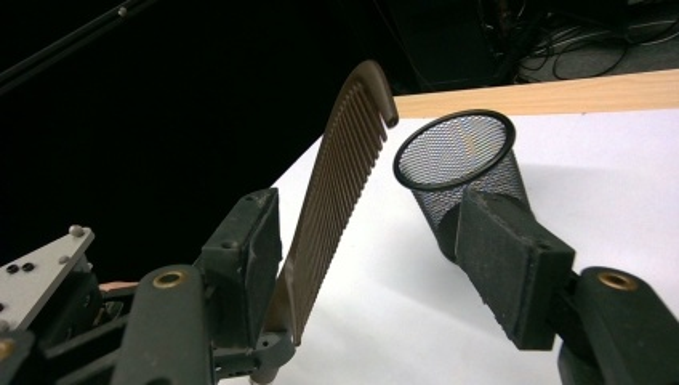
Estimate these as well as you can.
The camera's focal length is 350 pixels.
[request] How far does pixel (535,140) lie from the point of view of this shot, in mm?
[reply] It's 356 mm away.
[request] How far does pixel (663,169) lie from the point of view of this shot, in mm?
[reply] It's 264 mm away.
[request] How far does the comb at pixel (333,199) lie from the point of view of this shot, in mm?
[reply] It's 118 mm away.
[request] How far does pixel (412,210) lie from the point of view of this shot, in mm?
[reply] It's 373 mm away.
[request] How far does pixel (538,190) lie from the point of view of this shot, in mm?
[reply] It's 309 mm away.
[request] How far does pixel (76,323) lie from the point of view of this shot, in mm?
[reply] It's 180 mm away.
